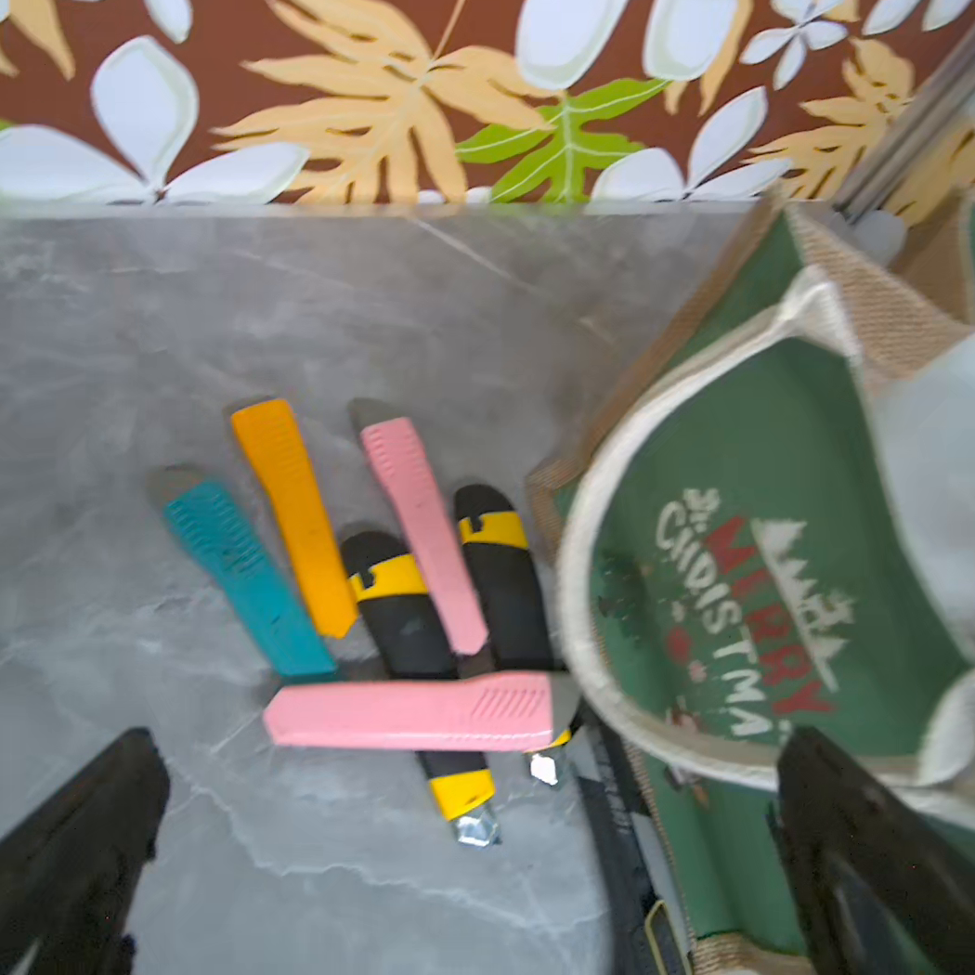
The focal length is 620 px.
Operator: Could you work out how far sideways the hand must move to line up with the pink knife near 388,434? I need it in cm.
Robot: 5.0 cm to the left, roughly.
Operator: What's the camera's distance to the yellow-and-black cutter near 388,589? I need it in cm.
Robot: Approximately 34.3 cm.
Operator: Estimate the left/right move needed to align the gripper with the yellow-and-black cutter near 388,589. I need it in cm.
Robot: For the yellow-and-black cutter near 388,589: 4.3 cm to the left.
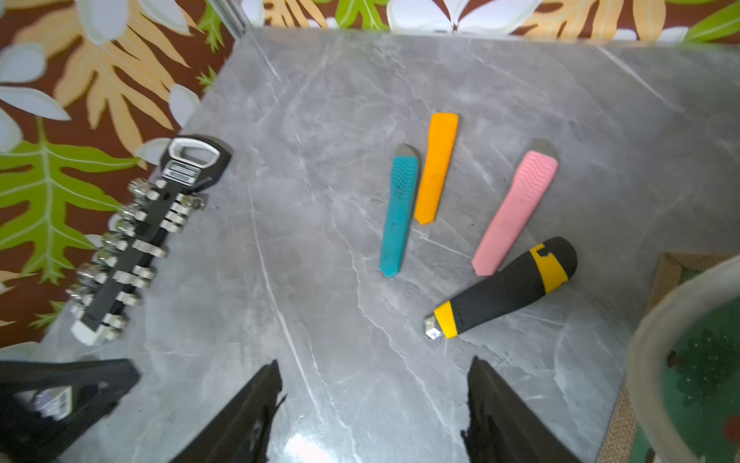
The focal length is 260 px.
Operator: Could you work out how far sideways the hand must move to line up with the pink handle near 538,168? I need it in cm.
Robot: 18.0 cm to the right, roughly.
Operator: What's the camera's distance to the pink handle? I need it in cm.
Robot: Approximately 27.9 cm.
